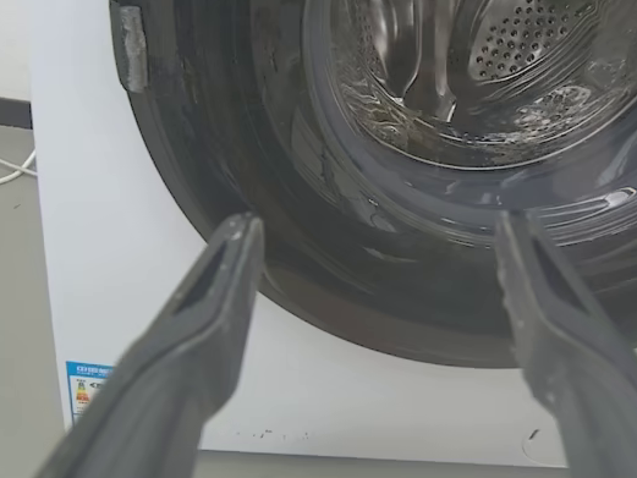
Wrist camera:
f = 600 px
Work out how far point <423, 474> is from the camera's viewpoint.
66.0 centimeters
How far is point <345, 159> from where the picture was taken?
41.1 centimeters
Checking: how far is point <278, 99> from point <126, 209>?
14.4 centimeters
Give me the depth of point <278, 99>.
36.9 centimeters
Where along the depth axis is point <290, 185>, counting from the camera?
39.8 centimeters
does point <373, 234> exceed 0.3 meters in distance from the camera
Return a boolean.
True
